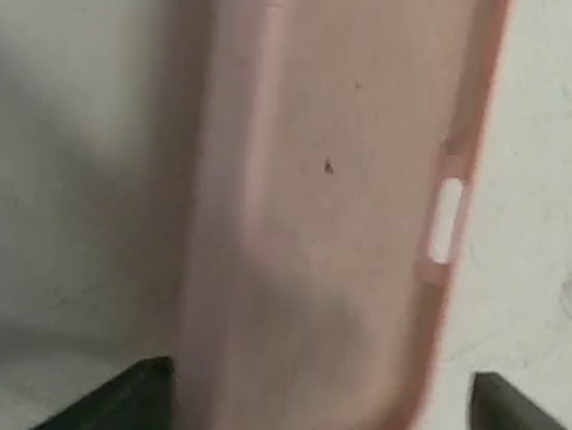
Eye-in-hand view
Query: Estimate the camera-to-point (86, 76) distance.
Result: 134 millimetres
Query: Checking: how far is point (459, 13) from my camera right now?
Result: 174 millimetres
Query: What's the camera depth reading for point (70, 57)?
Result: 132 millimetres
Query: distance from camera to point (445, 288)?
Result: 197 millimetres
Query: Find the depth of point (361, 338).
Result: 182 millimetres
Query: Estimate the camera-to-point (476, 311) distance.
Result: 225 millimetres
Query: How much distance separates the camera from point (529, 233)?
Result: 228 millimetres
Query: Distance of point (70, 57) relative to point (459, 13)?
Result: 83 millimetres
